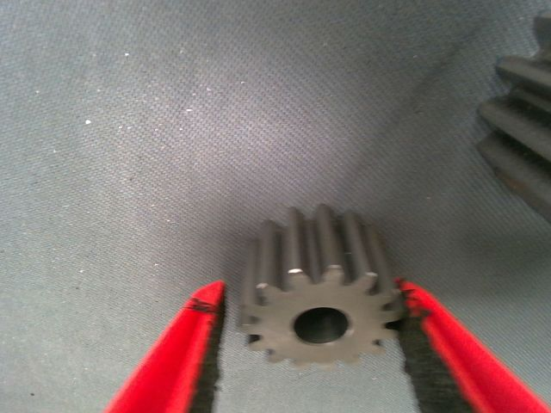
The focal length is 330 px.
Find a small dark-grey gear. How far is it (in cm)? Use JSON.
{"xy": [320, 296], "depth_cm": 7.4}
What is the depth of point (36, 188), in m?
0.085
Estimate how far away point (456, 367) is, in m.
0.063
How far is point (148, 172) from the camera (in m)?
0.084
